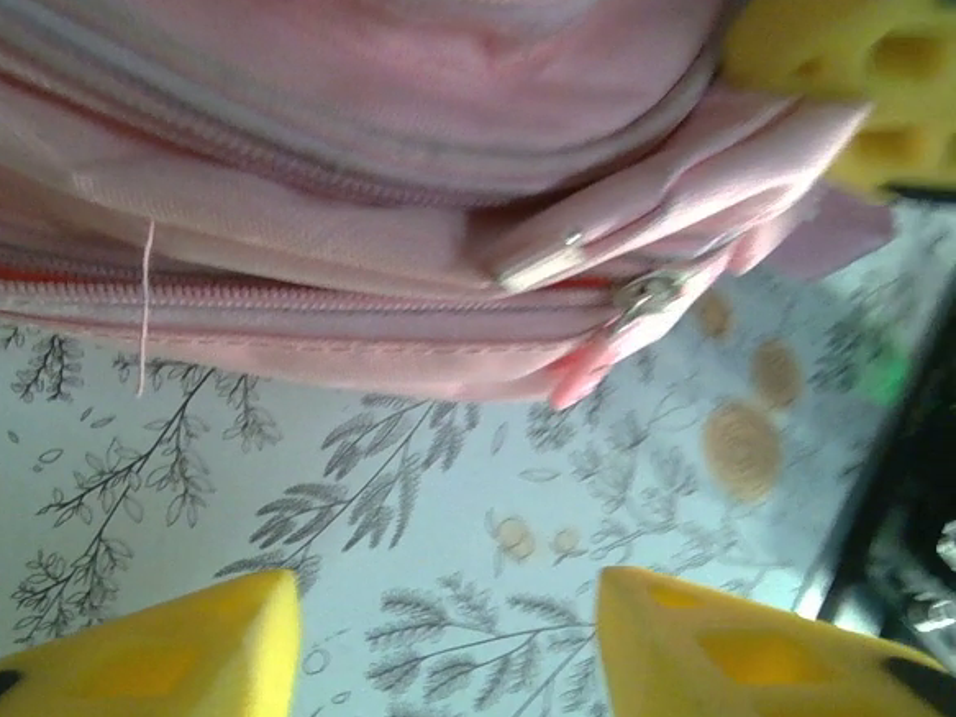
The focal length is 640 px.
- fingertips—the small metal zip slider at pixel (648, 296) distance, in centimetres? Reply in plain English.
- It measures 6.1 cm.
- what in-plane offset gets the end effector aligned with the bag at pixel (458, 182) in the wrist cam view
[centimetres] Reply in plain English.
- I'd say 0.1 cm right and 5.3 cm up.
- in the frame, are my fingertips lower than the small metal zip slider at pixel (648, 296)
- Yes.
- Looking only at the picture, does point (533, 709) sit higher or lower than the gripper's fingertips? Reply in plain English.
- Point (533, 709) is lower in the picture.
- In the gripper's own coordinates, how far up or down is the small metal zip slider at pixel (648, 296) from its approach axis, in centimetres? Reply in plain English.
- Shift 3.4 cm up.
